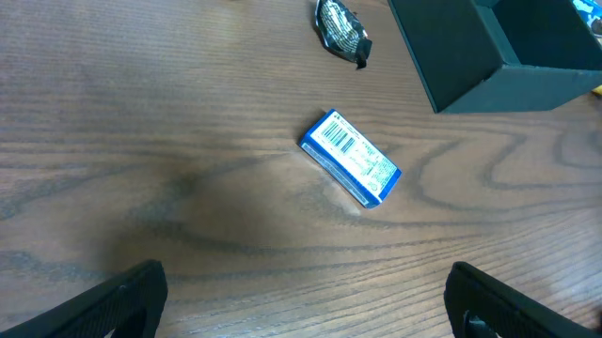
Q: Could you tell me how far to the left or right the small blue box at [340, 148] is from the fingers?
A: 0.028 meters right
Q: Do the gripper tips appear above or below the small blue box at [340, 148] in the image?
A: below
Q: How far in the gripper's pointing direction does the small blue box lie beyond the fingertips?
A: about 0.143 meters
